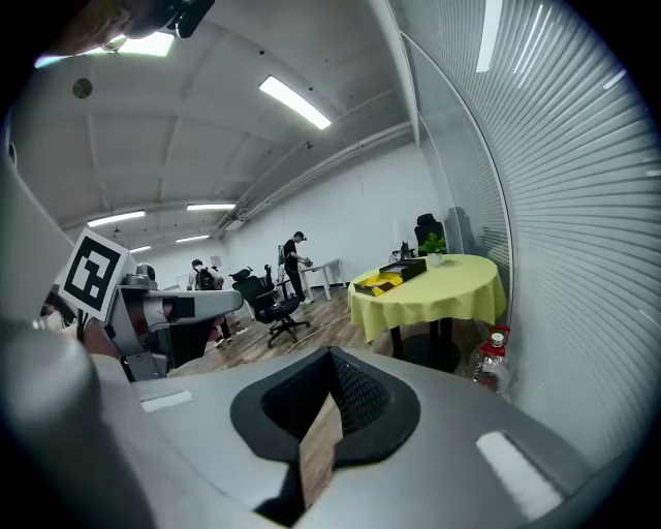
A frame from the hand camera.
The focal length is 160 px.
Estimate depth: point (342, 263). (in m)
I'd estimate 3.86 m.

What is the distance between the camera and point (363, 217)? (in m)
Close to 3.31 m.

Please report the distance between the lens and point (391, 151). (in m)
Estimated at 2.63 m.

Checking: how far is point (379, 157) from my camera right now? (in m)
Approximately 2.79 m.

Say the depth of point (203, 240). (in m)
5.60 m or so.

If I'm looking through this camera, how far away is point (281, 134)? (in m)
Looks like 2.69 m.

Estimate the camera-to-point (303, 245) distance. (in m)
It's 4.36 m away.

